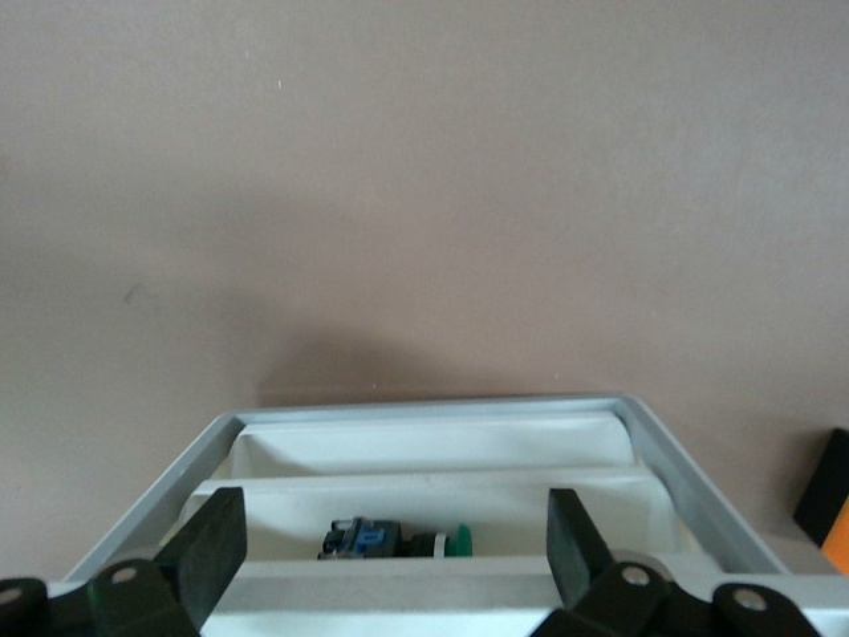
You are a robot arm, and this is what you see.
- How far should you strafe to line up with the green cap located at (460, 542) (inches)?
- right 1.1 inches
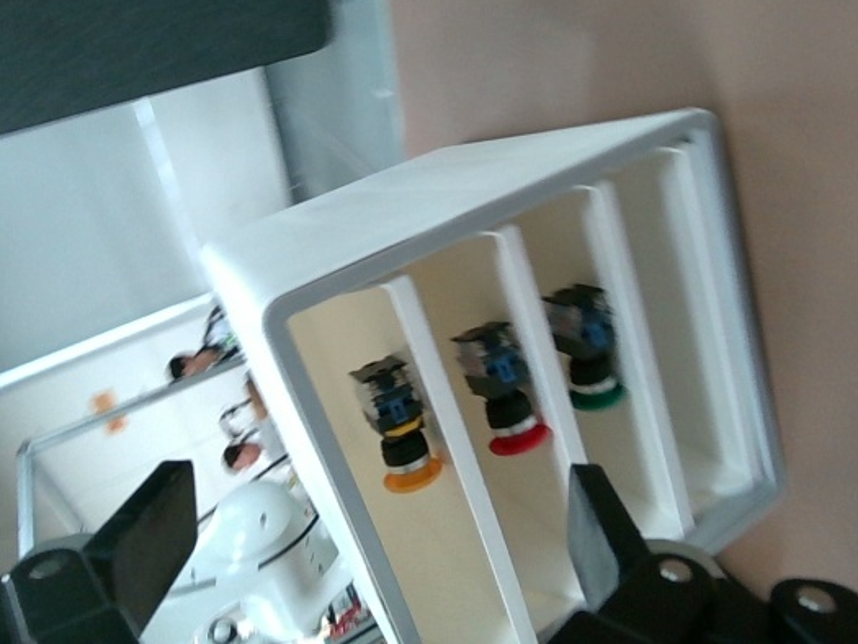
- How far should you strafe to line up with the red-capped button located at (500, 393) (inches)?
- right 2.3 inches
